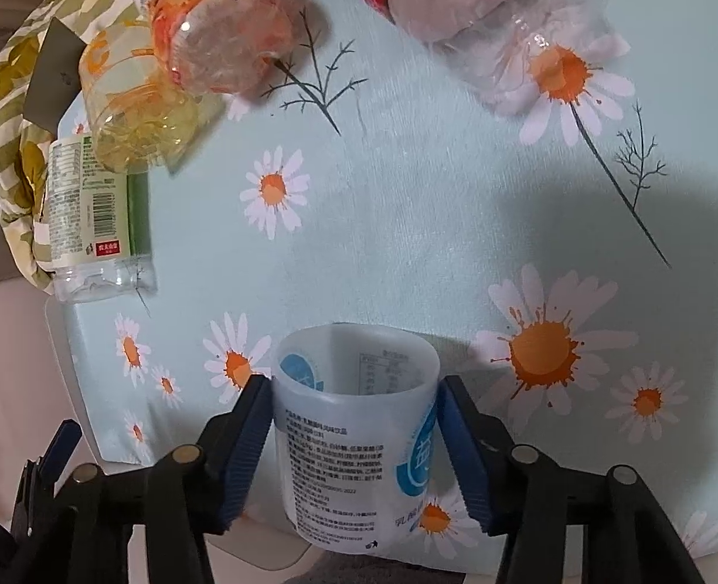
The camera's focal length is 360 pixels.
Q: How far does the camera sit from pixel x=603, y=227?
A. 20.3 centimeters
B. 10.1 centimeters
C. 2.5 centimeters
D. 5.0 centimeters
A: B. 10.1 centimeters
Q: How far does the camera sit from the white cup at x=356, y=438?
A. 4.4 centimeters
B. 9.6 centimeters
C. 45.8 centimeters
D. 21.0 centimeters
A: B. 9.6 centimeters
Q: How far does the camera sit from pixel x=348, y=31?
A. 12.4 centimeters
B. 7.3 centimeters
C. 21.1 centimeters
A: A. 12.4 centimeters
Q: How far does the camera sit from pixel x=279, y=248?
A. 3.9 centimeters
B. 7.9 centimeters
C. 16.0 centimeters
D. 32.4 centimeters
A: C. 16.0 centimeters
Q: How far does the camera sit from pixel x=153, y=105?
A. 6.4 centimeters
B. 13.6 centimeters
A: B. 13.6 centimeters
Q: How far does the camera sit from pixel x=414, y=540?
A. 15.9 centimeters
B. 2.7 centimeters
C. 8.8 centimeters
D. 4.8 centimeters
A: A. 15.9 centimeters
